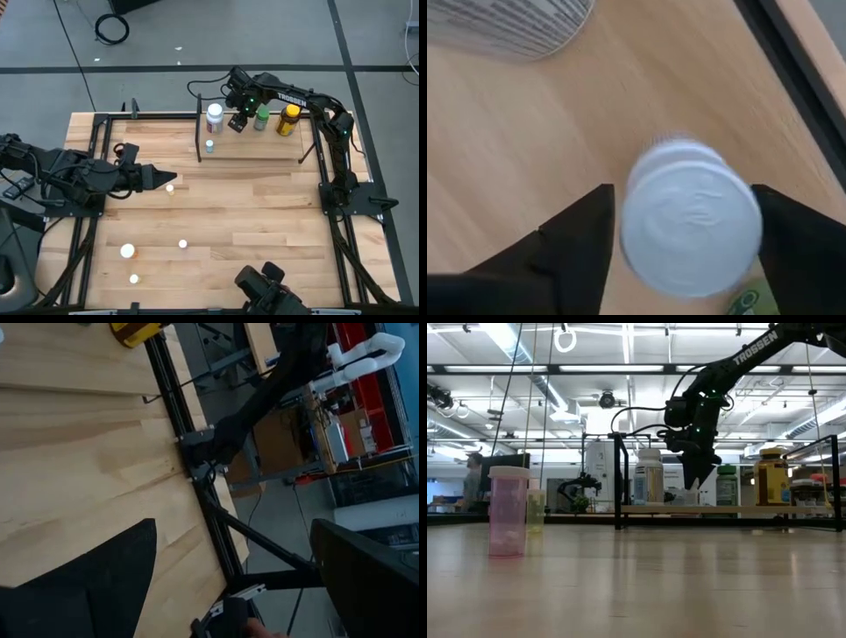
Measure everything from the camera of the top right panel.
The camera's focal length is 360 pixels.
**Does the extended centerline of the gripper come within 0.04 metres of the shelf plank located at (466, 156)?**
no

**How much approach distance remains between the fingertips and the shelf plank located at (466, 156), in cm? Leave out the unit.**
4

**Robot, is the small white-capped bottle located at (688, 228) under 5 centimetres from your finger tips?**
yes

